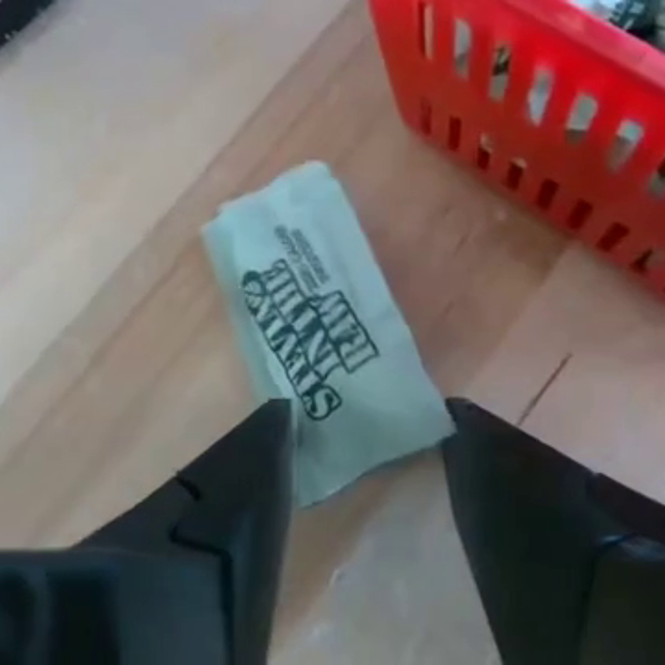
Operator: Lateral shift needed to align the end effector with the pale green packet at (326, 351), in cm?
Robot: Left: 1.0 centimetres.
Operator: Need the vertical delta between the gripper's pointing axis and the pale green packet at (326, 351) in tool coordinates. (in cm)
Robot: Up: 1.2 centimetres.
